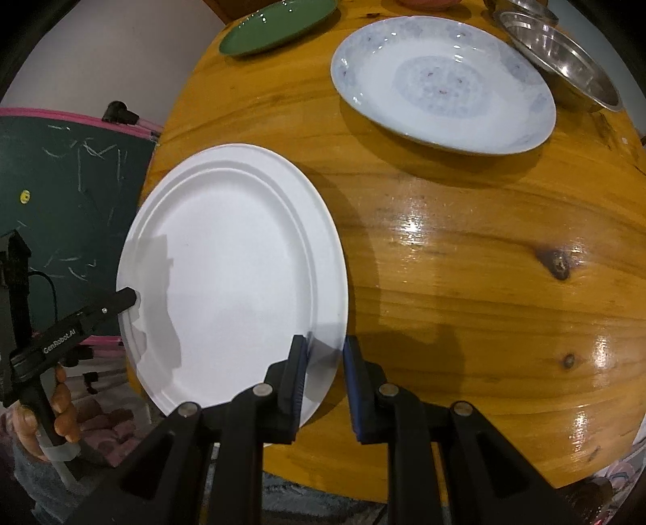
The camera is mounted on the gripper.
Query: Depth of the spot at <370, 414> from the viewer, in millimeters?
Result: 69
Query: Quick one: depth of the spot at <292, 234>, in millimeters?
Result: 138
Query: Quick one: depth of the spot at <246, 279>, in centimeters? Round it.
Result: 15
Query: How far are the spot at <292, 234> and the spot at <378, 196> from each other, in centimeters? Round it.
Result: 6
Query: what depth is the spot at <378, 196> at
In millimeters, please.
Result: 153
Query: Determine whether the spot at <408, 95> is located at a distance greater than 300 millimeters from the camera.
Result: No
